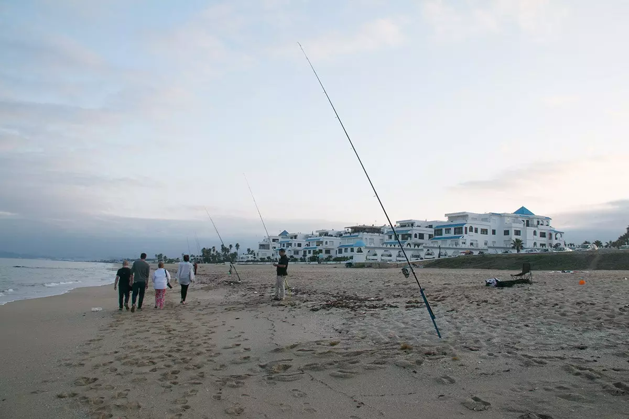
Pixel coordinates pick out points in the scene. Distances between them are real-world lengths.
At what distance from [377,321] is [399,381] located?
3.71 m

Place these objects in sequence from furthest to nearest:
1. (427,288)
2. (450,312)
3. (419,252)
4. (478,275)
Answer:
1. (419,252)
2. (478,275)
3. (427,288)
4. (450,312)

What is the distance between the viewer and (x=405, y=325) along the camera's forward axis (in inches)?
304

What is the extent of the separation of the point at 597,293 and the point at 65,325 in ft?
42.5

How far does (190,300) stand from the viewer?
14.4 m

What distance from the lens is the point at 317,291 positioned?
1588 cm

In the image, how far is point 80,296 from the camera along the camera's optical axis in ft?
59.4

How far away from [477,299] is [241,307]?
643cm

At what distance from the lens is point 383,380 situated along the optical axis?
4.79 meters

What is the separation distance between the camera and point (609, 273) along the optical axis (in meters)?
20.7

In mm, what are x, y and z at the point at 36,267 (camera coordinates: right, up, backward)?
(-46718, -9731, -70000)

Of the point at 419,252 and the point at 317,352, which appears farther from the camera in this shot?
the point at 419,252

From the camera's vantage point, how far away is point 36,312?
41.0 feet

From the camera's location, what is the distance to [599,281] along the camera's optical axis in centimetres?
1481

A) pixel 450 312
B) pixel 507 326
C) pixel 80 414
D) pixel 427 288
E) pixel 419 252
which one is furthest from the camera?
pixel 419 252

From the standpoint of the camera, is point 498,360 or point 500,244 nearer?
point 498,360

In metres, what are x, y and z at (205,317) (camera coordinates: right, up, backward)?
(-2.70, -2.67, -10.34)

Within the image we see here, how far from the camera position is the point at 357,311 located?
33.0ft

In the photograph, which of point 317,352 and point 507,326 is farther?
point 507,326

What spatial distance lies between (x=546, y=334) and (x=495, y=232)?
210 ft

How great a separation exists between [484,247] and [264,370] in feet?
207

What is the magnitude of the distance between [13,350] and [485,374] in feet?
24.9

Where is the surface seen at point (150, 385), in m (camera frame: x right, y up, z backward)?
(-1.95, -2.11, -4.97)
